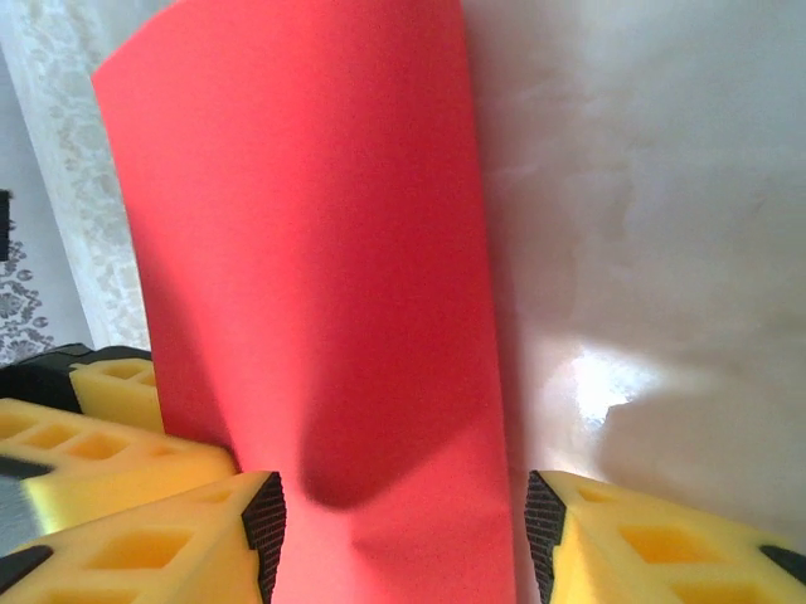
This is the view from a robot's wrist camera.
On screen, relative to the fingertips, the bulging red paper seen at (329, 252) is higher.
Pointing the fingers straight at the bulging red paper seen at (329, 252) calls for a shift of 1 centimeter left and 4 centimeters up.
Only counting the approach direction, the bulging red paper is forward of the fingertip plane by 2 centimeters.
